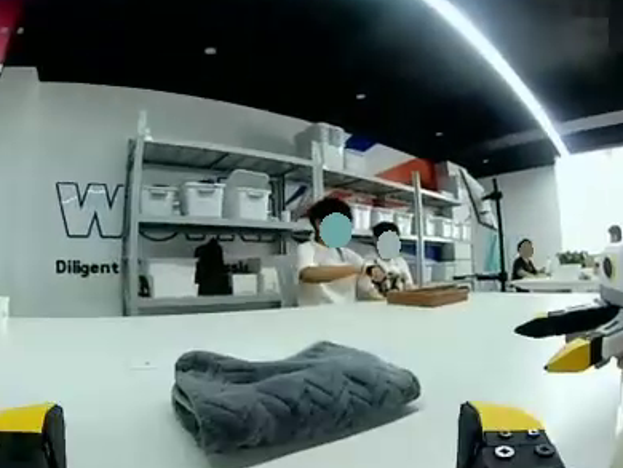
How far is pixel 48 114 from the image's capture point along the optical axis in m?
2.090

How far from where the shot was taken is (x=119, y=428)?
0.255m

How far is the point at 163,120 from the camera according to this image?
2.776 metres

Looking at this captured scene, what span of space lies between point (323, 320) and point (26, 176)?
253.4cm

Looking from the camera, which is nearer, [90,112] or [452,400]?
[452,400]

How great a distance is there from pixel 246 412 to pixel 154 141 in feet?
7.529

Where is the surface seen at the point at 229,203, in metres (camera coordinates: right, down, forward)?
(-0.613, -0.233, 2.492)

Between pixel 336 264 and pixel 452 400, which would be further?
pixel 336 264

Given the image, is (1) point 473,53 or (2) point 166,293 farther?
(1) point 473,53

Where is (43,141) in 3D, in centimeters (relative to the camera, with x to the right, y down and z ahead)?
(-213.0, -82.3, 205.6)

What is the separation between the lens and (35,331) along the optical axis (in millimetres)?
622

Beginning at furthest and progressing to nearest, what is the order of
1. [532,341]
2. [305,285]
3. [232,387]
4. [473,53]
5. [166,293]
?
[473,53] > [166,293] > [305,285] > [532,341] > [232,387]

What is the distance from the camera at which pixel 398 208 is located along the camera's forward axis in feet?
14.151

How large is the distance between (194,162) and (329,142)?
1.307 metres

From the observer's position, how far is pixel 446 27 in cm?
239.1

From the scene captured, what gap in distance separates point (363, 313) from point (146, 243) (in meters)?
2.082

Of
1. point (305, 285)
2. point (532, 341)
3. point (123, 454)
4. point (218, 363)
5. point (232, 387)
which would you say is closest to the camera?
point (123, 454)

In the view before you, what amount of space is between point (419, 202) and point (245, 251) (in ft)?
6.823

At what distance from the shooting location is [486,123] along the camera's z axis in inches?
161.28

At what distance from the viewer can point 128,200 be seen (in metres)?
2.413

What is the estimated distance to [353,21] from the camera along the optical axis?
2.336m

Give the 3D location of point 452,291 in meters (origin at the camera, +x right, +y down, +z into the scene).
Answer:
(0.658, 0.249, 1.452)

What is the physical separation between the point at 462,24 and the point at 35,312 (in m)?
3.898
